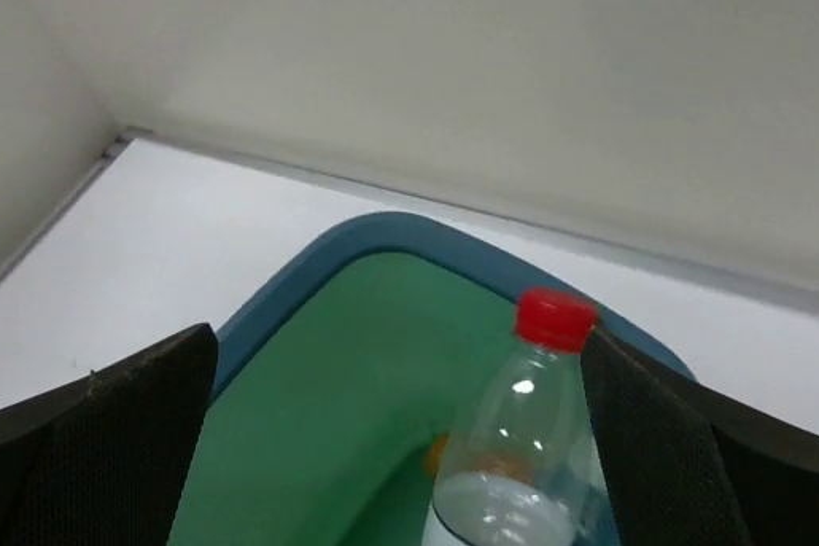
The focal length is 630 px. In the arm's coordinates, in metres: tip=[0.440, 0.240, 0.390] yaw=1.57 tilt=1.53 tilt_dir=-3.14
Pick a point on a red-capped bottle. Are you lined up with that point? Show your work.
Red-capped bottle: pixel (500, 527)
Where the gripper would land if lowered vertically: (461, 511)
Gap right in the picture ≈ 0.015 m
Gap up in the picture ≈ -0.007 m
Picture right, in the arm's axes = (cos(yaw), sin(yaw)) = (cos(1.57), sin(1.57)) = (0.001, 1.000)
Picture up, in the arm's axes = (-sin(yaw), cos(yaw)) = (-1.000, 0.001)
Move = gap right × picture right + gap up × picture up = 0.015 × (0.001, 1.000) + (-0.007) × (-1.000, 0.001) = (0.007, 0.015) m
New position = tip + move = (0.440, 0.240) + (0.007, 0.015) = (0.447, 0.255) m
Distance to move = √(0.007² + 0.015²) = 0.017 m
Lined up (within 0.02 m)? 0.017 < 0.02, so yes
